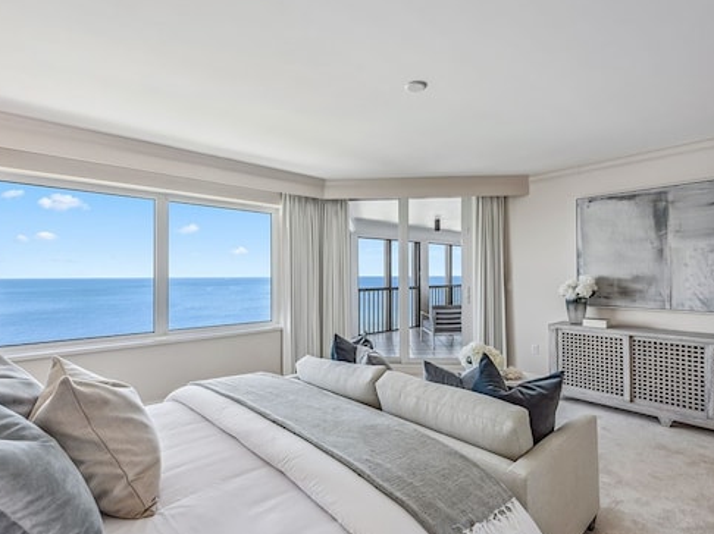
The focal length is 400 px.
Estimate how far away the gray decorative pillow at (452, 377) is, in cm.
195.7
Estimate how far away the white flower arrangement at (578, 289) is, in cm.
389.2
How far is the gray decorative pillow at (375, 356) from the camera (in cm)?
229.7
